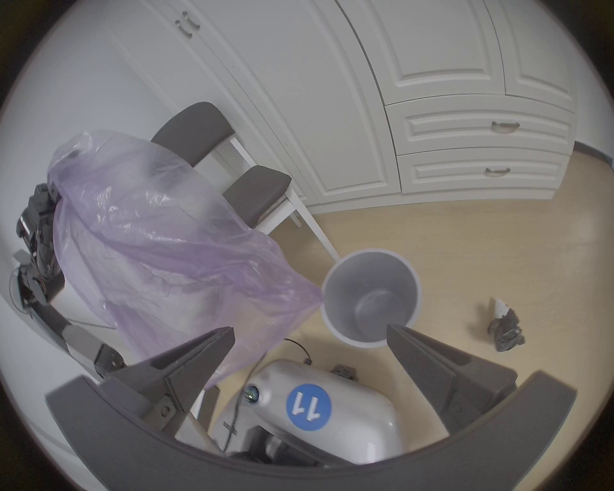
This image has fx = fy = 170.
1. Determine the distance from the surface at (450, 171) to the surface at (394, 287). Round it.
48 cm.
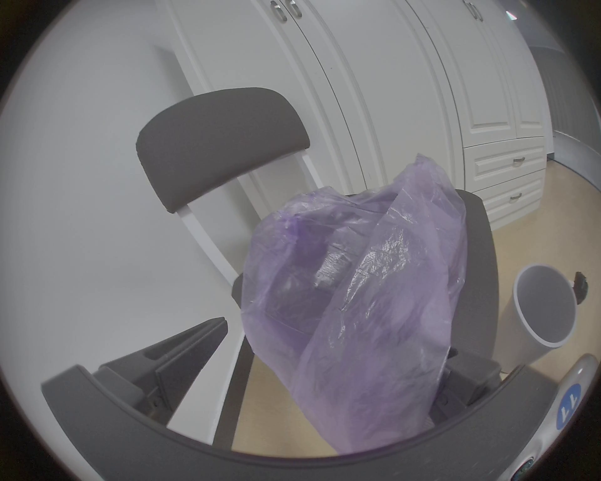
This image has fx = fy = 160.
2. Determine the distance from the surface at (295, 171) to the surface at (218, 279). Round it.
48 cm.
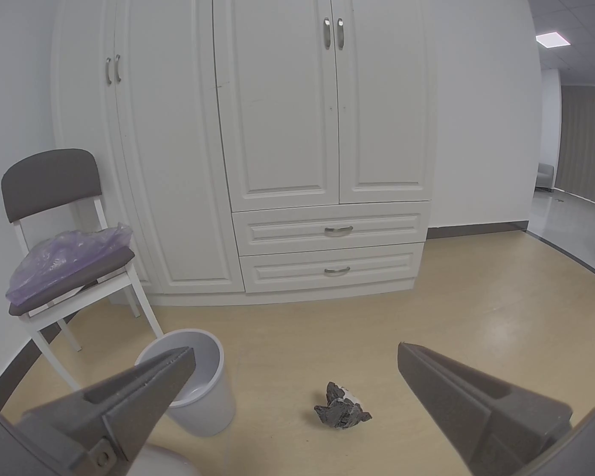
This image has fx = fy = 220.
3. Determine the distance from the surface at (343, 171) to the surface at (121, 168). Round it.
84 cm.
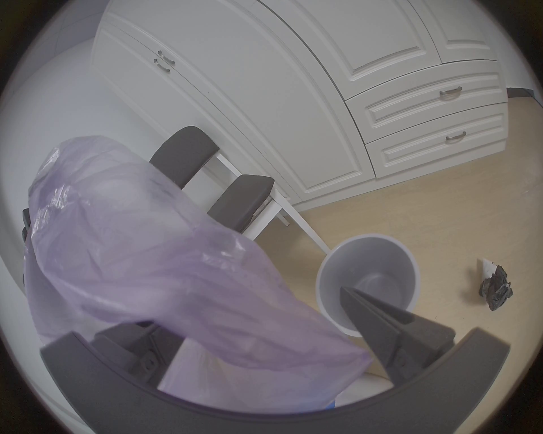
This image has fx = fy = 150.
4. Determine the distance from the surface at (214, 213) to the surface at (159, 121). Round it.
62 cm.
